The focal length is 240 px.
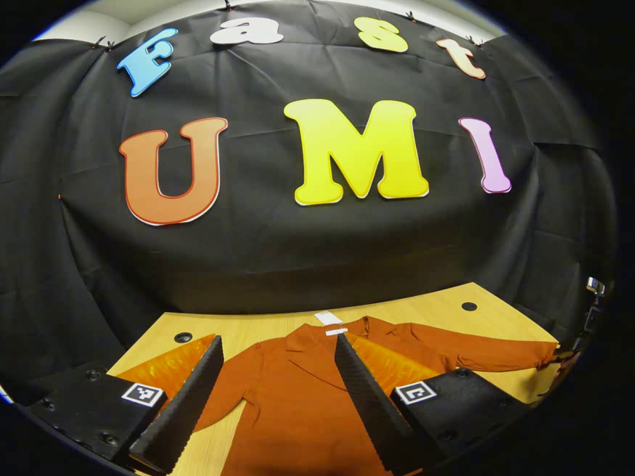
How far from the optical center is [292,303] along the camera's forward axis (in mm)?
629

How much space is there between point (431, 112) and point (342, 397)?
2.554 feet

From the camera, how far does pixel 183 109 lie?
1.488ft

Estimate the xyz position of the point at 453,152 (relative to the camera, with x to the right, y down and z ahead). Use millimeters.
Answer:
(388, -268, 526)

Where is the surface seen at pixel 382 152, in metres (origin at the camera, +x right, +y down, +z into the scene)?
(0.164, -0.236, 0.518)

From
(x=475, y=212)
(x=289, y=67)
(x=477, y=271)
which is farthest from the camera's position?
(x=477, y=271)

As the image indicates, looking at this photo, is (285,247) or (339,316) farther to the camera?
(339,316)

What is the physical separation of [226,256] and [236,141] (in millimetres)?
325

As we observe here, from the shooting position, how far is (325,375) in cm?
37.7

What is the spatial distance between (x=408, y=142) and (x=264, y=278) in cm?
54.7

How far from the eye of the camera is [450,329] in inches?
19.53

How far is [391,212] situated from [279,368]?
473 mm

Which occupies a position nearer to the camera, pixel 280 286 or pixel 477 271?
pixel 280 286

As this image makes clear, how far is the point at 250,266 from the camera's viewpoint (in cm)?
55.2

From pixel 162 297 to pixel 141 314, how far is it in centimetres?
13.6

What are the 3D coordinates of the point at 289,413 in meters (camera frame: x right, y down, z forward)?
(-0.030, 0.331, 0.277)

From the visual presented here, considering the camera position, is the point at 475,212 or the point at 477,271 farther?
the point at 477,271

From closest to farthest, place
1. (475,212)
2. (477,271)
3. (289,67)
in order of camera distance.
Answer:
(289,67), (475,212), (477,271)

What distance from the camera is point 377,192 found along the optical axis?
53.4cm

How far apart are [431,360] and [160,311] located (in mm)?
795

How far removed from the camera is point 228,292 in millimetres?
586

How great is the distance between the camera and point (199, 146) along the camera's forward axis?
0.479 meters

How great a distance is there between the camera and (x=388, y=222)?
550mm
